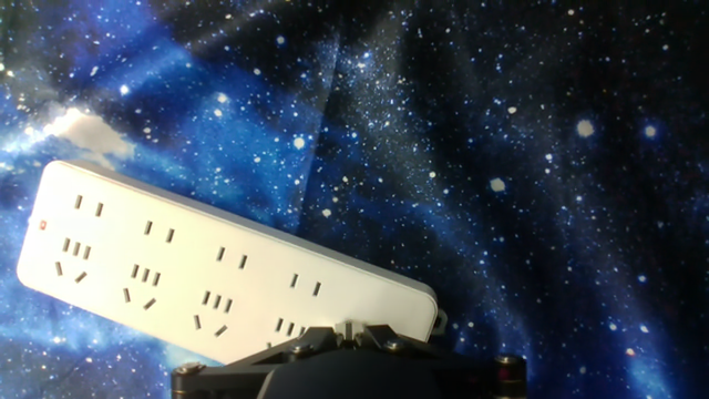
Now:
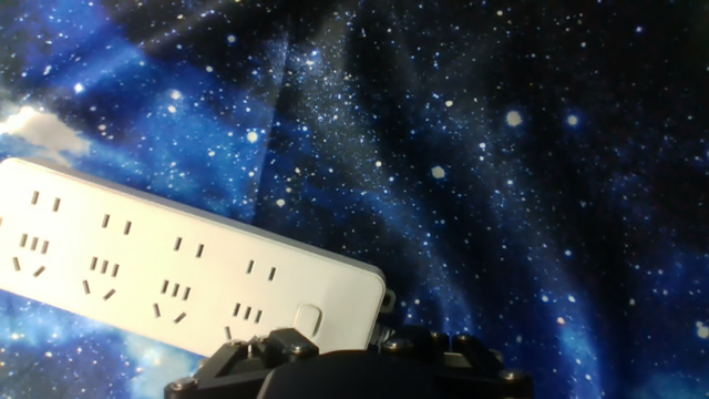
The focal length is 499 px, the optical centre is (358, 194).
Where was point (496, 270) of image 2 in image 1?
[560, 294]
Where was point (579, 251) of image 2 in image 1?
[655, 276]
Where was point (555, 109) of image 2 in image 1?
[631, 118]
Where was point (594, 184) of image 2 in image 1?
[674, 203]
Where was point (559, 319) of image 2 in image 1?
[629, 350]
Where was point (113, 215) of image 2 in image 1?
[156, 222]
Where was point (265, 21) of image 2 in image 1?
[316, 21]
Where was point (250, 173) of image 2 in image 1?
[296, 181]
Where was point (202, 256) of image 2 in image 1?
[245, 267]
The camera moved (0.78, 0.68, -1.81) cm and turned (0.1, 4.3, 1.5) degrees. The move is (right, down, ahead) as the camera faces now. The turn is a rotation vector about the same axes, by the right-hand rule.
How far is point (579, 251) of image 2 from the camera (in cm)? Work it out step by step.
In image 1: (655, 276)
Lens distortion: small
Corrected for the turn = (655, 276) rotated by (-0.1, -4.3, -1.5) degrees = (608, 267)
Shift in x = 608 - 579 = 29 px
Pixels from centre = 608 - 358 = 250 px
Depth = (focal length × move right - pixels from centre × move ahead) / shift = (499 × 0.78 - 250 × (-1.81)) / 29 = (389.22 - (-452.5)) / 29 = 841.72 / 29 = 29.0 cm
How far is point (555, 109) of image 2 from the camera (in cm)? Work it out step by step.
In image 1: (631, 118)
Lens distortion: small
Corrected for the turn = (631, 118) rotated by (-0.1, -4.3, -1.5) degrees = (582, 115)
Shift in x = 582 - 555 = 27 px
Pixels from centre = 582 - 358 = 224 px
Depth = (focal length × move right - pixels from centre × move ahead) / shift = (499 × 0.78 - 224 × (-1.81)) / 27 = (389.22 - (-405.44)) / 27 = 794.66 / 27 = 29.4 cm
